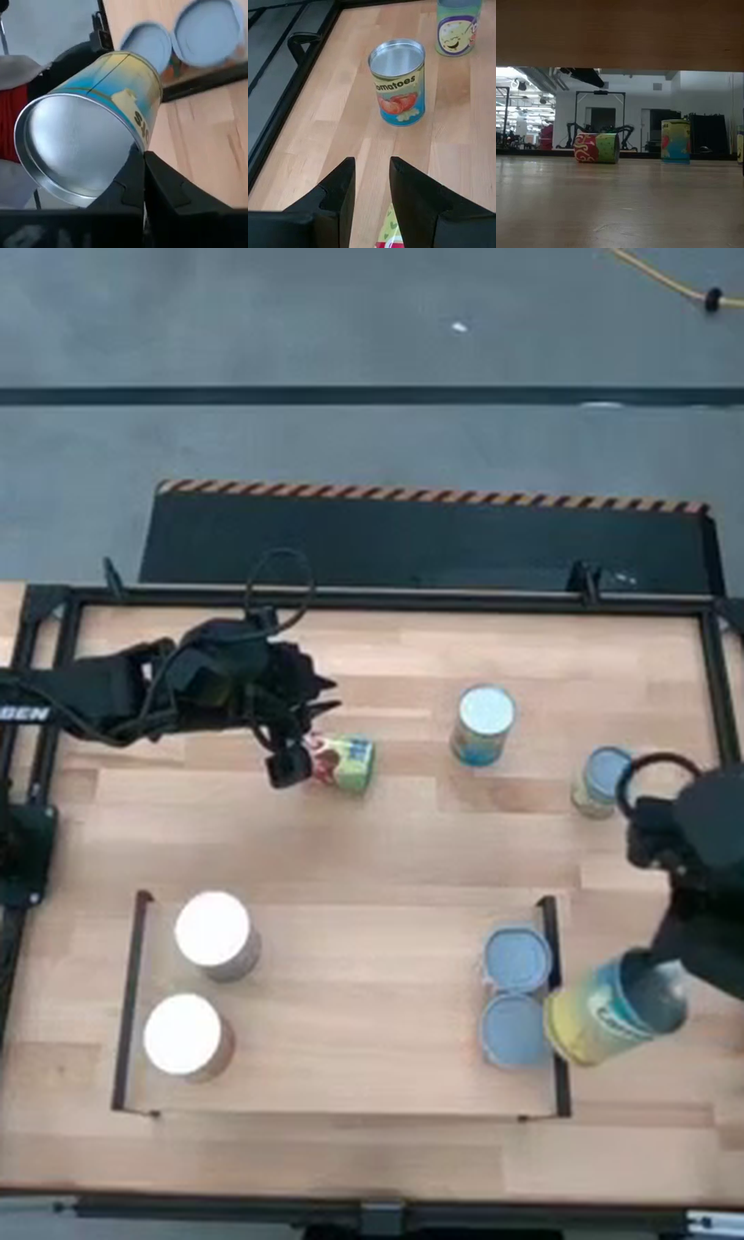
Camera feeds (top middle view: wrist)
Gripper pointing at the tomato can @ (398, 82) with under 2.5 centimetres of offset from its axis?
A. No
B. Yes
A
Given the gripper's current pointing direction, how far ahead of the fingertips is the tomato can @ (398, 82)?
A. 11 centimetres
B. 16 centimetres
B
